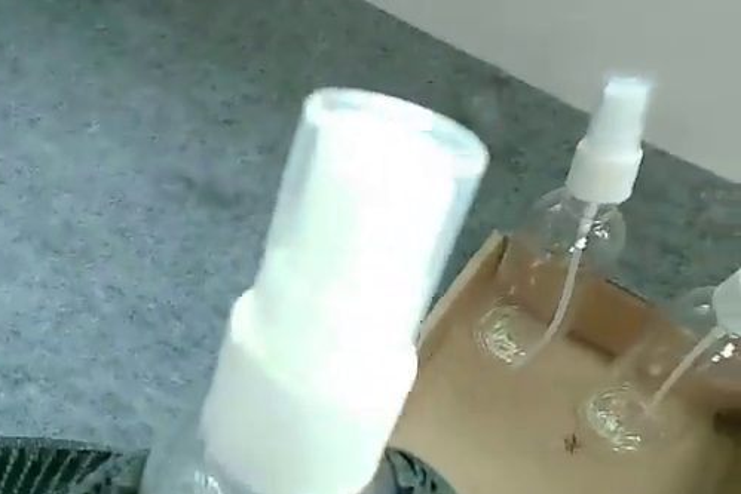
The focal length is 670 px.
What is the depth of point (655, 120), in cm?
39.8
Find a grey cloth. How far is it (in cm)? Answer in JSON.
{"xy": [36, 169], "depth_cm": 39.4}
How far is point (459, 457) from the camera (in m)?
0.307
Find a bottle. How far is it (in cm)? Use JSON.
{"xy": [570, 239], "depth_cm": 26.2}
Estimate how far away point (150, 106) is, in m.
0.422
